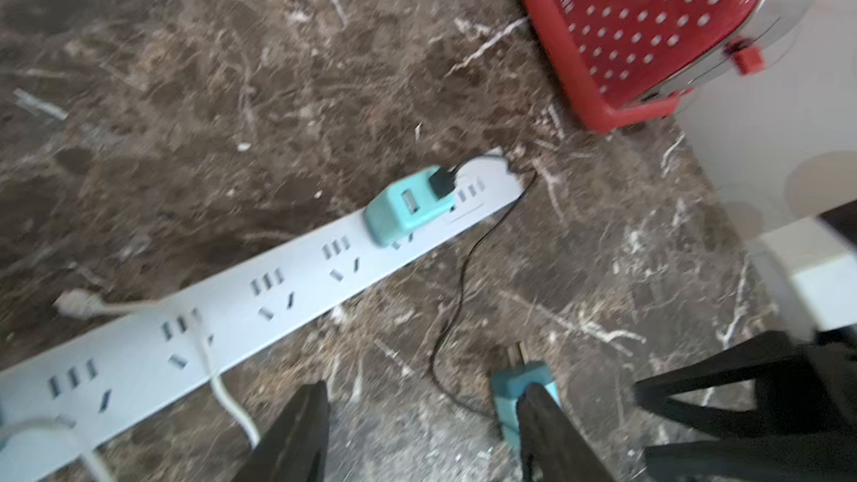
Which way should I slide the crop box to centre the white power strip, right or left?
left
Say someone nudges the white power strip straight away from the middle of the picture. Would it slide right or left?
left
